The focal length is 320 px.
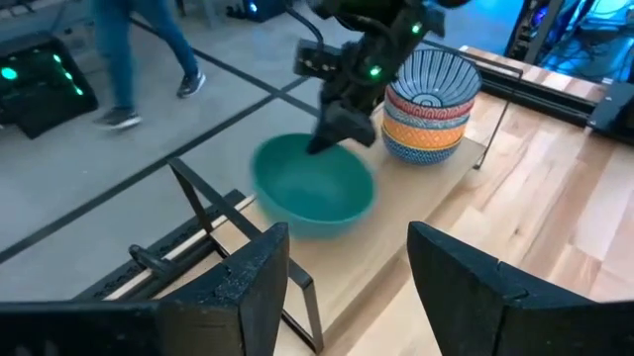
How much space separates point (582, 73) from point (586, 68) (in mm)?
72

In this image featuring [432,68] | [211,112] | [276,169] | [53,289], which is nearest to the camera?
[276,169]

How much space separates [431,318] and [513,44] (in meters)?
2.35

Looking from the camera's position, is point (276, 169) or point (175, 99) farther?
point (175, 99)

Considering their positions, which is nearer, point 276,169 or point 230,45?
point 276,169

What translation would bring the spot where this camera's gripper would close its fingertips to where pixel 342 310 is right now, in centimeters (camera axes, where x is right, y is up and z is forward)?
(1.5, -12.5, 24.6)

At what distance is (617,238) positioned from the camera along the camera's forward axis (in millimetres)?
451

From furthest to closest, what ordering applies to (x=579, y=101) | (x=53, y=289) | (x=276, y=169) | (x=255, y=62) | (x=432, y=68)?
1. (x=255, y=62)
2. (x=53, y=289)
3. (x=579, y=101)
4. (x=432, y=68)
5. (x=276, y=169)

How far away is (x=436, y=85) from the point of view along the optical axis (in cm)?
46.9

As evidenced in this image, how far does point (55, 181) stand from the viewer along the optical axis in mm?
1723

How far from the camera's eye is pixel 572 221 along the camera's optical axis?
1.558ft

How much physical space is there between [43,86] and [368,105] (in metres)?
2.33

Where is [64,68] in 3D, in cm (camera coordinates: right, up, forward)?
(-153.8, 67.9, 191.2)

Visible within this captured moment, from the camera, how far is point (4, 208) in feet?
5.27

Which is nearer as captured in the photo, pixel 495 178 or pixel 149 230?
pixel 495 178

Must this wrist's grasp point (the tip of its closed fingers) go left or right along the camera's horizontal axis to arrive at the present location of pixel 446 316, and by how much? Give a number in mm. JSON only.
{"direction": "right", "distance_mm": 22}

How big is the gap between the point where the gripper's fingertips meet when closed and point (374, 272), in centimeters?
29.7

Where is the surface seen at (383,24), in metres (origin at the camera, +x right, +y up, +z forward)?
(0.065, 0.160, 0.324)

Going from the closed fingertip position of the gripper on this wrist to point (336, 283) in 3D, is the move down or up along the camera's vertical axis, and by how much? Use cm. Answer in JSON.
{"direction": "down", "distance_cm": 10.2}

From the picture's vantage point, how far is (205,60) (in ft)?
8.80

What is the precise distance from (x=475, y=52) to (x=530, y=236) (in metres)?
0.60

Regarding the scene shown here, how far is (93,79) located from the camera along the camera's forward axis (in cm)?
240.9

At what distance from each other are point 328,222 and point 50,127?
2433mm

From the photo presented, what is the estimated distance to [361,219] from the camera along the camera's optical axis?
0.35 meters

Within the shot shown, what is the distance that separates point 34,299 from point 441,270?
1.73 metres

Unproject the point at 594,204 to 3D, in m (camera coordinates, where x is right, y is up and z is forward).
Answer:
(0.430, -0.036, 0.495)

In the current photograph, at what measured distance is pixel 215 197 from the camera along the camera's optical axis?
0.946 feet
